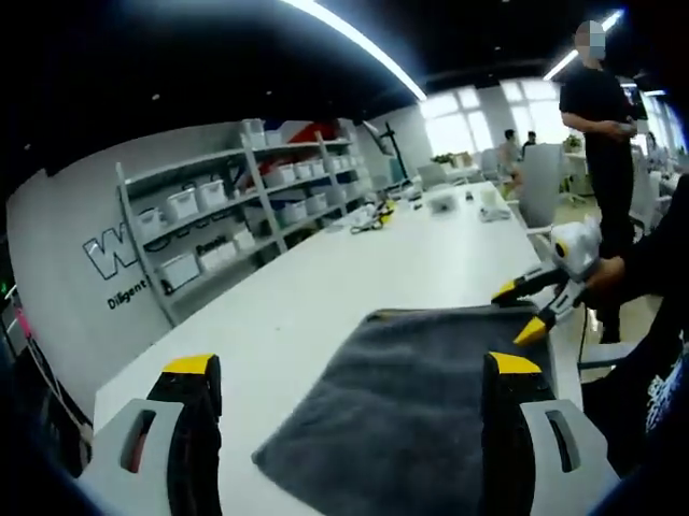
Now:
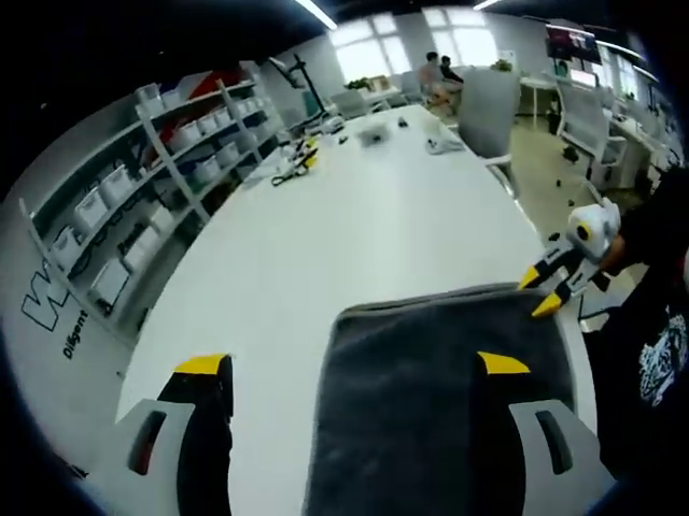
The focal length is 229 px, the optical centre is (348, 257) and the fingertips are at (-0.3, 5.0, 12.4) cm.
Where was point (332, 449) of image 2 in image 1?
[324, 396]
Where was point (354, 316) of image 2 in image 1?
[382, 315]
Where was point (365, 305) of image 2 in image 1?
[393, 309]
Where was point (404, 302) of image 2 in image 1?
[425, 309]
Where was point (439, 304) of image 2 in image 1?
[451, 311]
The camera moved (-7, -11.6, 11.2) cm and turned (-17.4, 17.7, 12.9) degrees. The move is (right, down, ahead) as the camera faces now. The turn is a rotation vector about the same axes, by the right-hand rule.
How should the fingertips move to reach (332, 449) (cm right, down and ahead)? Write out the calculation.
Same point in image 1: (324, 396)
Lens distortion: too large to triangulate
Depth ≈ 20.8 cm
Right of the camera ≈ -2.0 cm
Down from the camera ≈ 23.8 cm
Offset = (right, down, depth) − fingertips = (-2.0, 23.8, 20.8) − (-0.3, 5.0, 12.4) = (-1.7, 18.8, 8.4) cm
Between the fingers? no
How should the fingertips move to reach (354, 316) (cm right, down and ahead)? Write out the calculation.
Same point in image 1: (382, 315)
Lens distortion: small
Without the rotation = (382, 315) rotated by (17.4, -17.7, -12.9) degrees = (315, 243)
Shift in y = 243 − 316 = -73 px
Pixels from centre = 243 − 257 = -14 px
Depth = (focal length × move down − pixels from centre × move ahead) ÷ shift = (229 × (-11.6) − (-14) × 11.2) ÷ (-73) = (-2656.4 − (-156.8)) ÷ (-73) = -2499.6 ÷ (-73) = 34.2 cm
Right of the camera ≈ 1.0 cm
Down from the camera ≈ 9.0 cm
Offset = (right, down, depth) − fingertips = (1.0, 9.0, 34.2) − (-0.3, 5.0, 12.4) = (1.3, 4.0, 21.8) cm
Between the fingers? no
